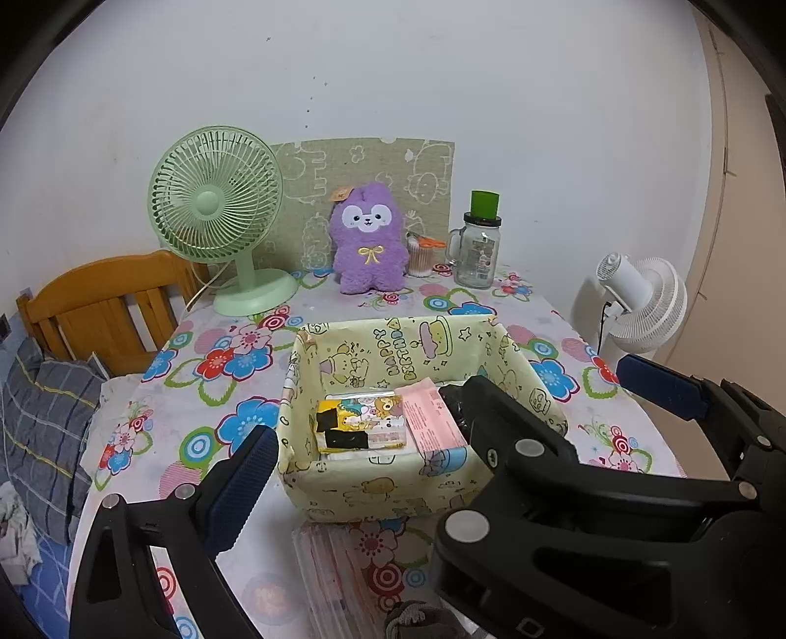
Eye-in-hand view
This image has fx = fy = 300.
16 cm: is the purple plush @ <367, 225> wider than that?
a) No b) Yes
a)
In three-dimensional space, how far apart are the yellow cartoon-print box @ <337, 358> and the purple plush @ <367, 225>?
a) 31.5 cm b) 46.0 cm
a)
